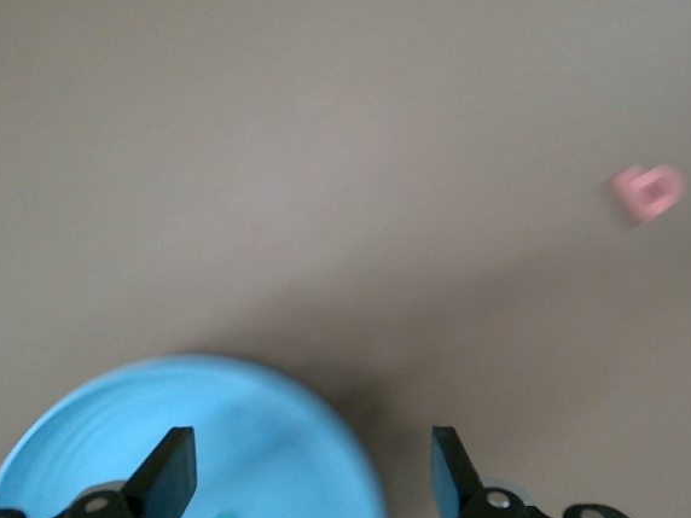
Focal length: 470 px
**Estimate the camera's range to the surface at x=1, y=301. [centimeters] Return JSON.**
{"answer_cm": 24.5}

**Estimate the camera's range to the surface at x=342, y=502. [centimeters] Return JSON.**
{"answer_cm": 24.2}

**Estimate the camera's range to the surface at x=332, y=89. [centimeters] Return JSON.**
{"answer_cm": 25.5}

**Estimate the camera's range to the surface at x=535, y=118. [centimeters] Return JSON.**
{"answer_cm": 26.3}

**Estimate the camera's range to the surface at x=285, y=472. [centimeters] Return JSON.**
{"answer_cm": 24.9}

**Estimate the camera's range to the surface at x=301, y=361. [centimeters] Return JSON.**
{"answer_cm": 25.6}

